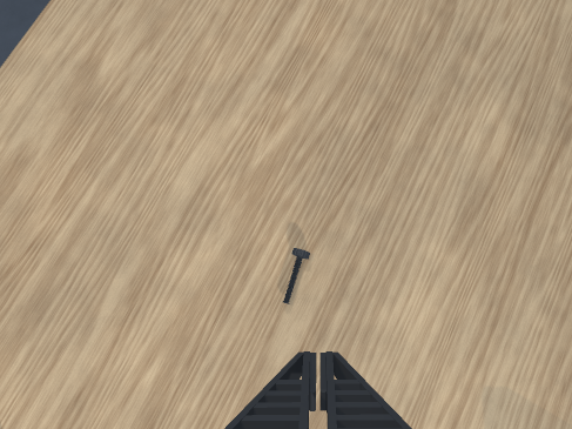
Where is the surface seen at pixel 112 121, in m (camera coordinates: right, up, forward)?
(-0.120, 0.065, 0.363)

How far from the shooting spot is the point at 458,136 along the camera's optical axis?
1.231 ft

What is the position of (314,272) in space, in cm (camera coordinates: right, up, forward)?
(2.0, -3.9, 35.3)

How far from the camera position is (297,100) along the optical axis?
37.3 cm

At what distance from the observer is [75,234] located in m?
0.349

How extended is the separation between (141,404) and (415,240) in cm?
20.9

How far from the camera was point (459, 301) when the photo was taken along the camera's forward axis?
0.354 metres

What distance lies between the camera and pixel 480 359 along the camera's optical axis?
1.143ft

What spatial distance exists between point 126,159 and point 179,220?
0.056 meters

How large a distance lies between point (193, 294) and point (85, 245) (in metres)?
0.078

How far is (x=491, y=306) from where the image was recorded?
1.164 ft

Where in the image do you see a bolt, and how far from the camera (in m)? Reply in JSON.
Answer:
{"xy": [296, 269], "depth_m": 0.345}

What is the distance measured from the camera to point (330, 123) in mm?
372

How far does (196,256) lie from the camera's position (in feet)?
1.150
